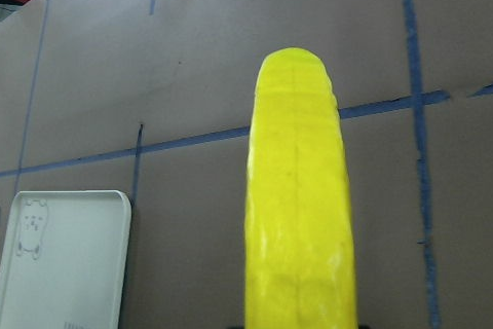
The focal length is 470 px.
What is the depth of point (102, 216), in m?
0.675
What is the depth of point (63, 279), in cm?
70.8
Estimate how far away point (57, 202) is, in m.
0.779
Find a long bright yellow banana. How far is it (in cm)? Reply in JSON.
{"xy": [296, 202], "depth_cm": 12.0}
